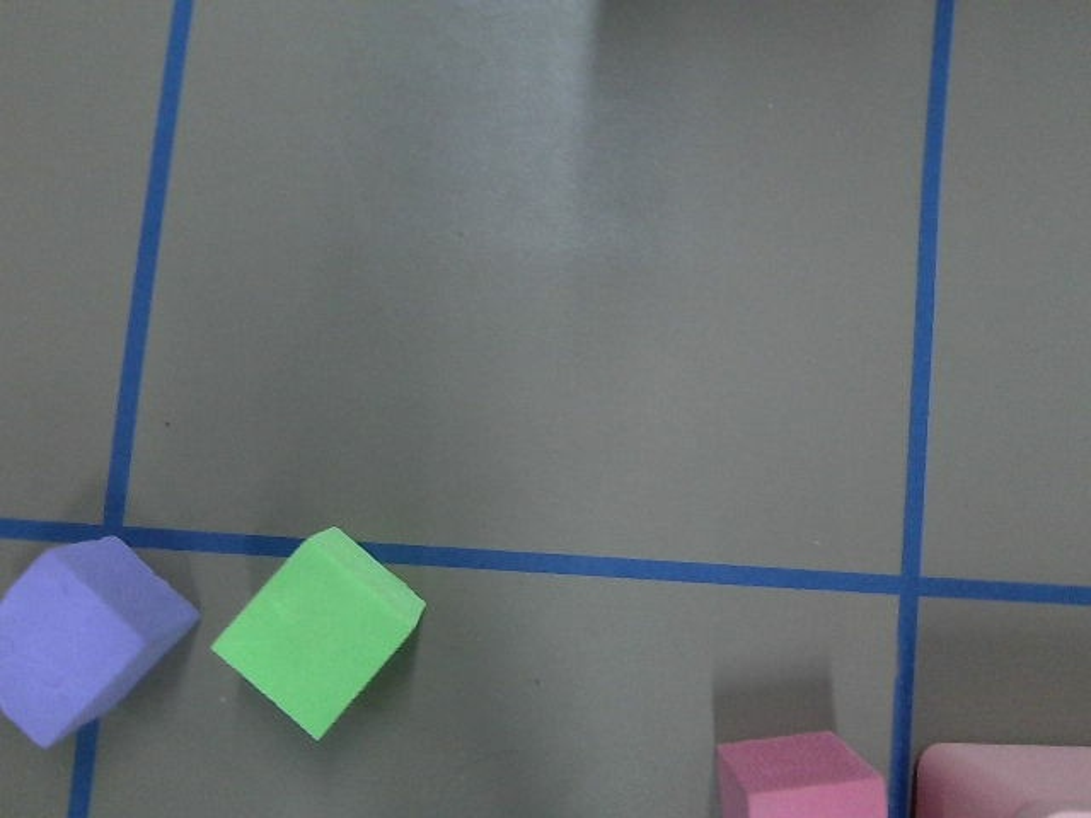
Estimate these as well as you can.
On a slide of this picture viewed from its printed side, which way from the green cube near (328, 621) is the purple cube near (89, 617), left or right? left
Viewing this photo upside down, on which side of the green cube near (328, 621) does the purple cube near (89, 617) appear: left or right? right
